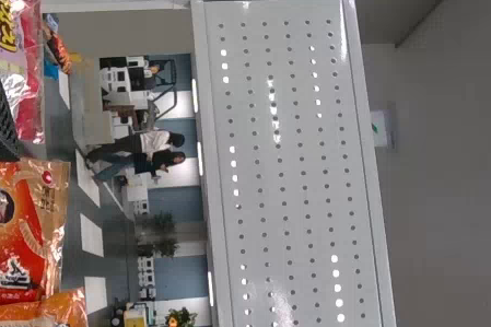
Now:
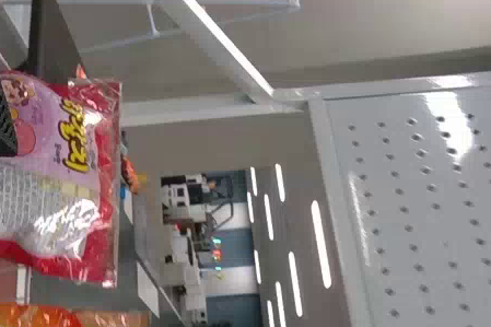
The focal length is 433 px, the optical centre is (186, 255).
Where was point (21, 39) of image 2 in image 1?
out of view
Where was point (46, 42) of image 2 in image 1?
out of view
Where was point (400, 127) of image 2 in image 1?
[256, 28]
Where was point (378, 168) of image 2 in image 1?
[236, 60]
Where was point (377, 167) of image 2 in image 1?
[236, 59]
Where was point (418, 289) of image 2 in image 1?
[251, 147]
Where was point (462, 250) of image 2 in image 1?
[284, 122]
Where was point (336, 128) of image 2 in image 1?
[209, 25]
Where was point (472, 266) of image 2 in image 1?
[289, 133]
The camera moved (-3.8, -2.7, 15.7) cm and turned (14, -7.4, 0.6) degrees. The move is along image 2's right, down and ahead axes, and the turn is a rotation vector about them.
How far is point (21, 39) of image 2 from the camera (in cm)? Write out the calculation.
In image 1: out of view, so can't triangulate
Depth by eye ≈ 169.2 cm
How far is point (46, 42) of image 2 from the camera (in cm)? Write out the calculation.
In image 1: out of view, so can't triangulate
Depth by eye ≈ 122.2 cm
